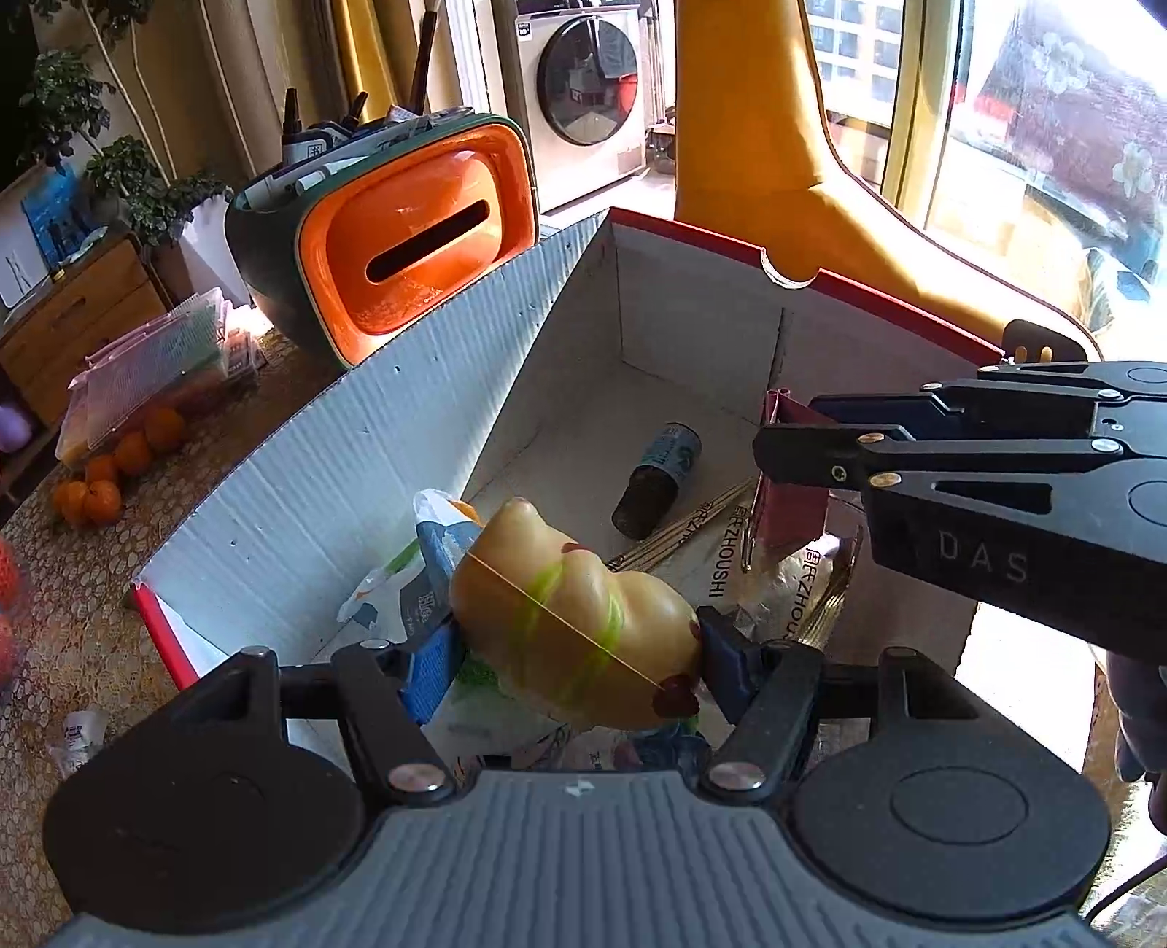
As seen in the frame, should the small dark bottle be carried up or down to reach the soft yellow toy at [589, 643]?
down
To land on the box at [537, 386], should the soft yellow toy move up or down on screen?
up
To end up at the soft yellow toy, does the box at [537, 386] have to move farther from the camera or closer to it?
closer
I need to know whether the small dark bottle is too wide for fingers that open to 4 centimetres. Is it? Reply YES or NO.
NO
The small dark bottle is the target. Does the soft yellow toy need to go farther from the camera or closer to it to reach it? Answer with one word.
farther
